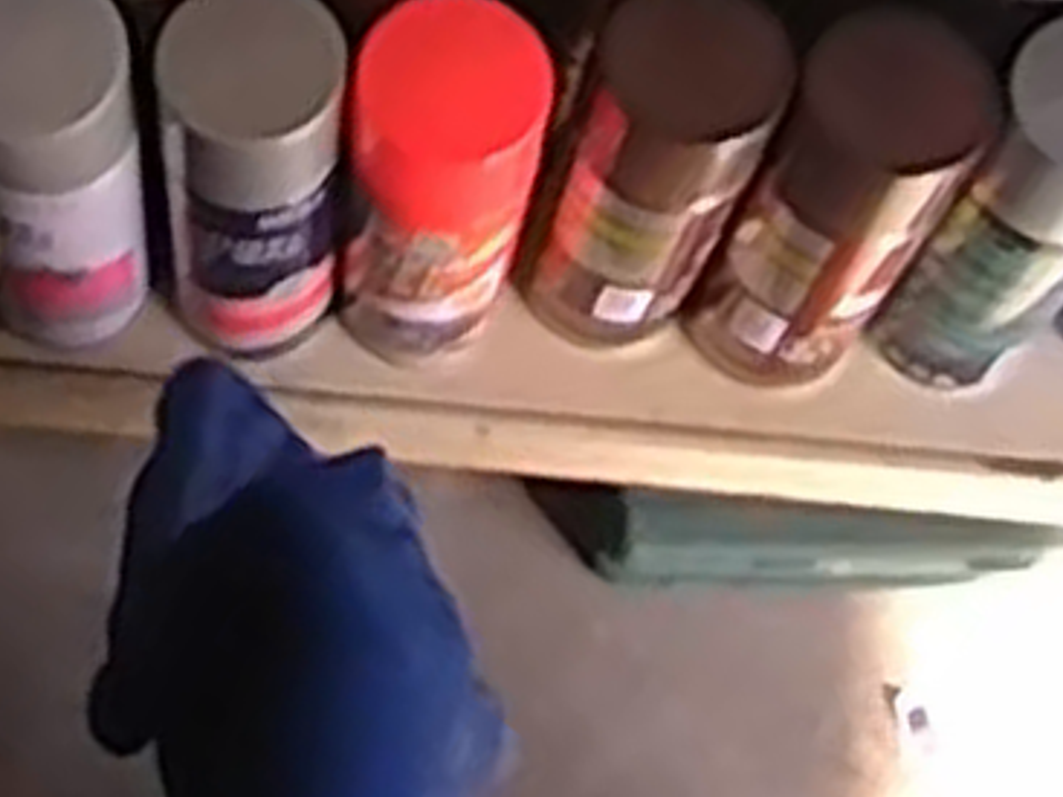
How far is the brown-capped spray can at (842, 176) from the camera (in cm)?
76.2
